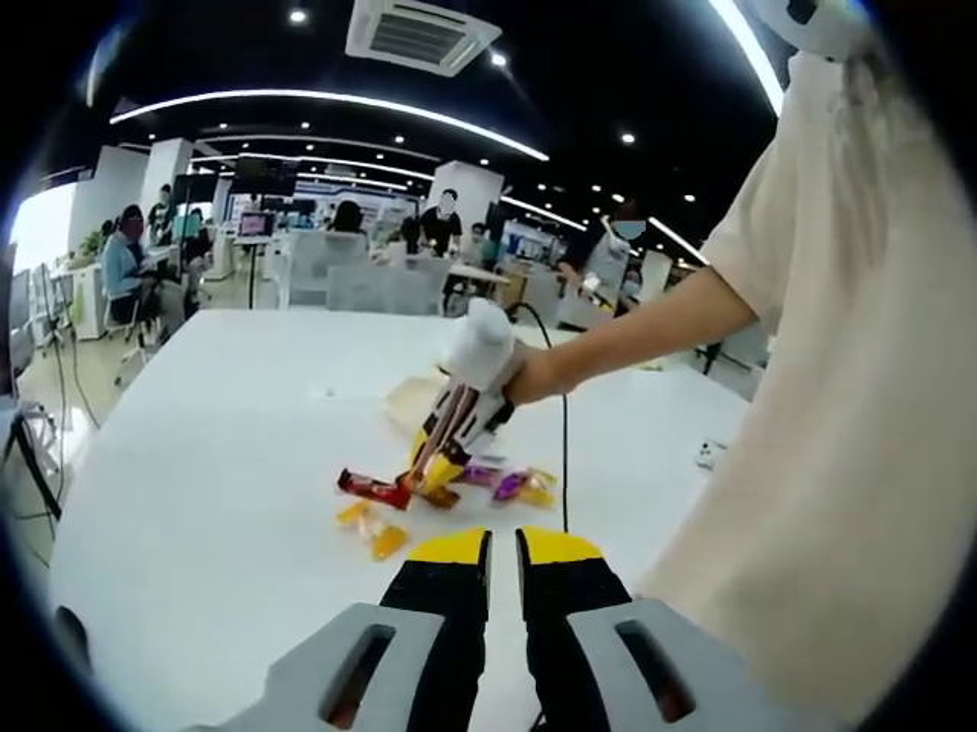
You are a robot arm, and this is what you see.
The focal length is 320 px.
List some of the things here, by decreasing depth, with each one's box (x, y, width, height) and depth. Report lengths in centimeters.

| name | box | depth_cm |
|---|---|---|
| computer monitor | [290, 198, 26, 17] | 471.7 |
| white office chair | [405, 255, 50, 59] | 242.8 |
| computer monitor | [238, 212, 37, 24] | 191.6 |
| computer monitor | [231, 154, 68, 43] | 172.6 |
| white office chair | [279, 230, 89, 78] | 163.0 |
| white office chair | [327, 264, 105, 52] | 113.8 |
| purple candy packet | [455, 464, 49, 24] | 45.6 |
| purple candy packet | [493, 471, 37, 31] | 43.7 |
| red candy bar | [337, 470, 75, 41] | 37.7 |

